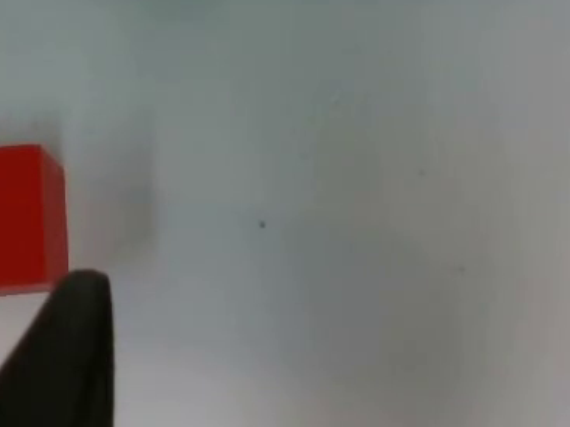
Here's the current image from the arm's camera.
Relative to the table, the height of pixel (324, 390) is 0.000 meters.
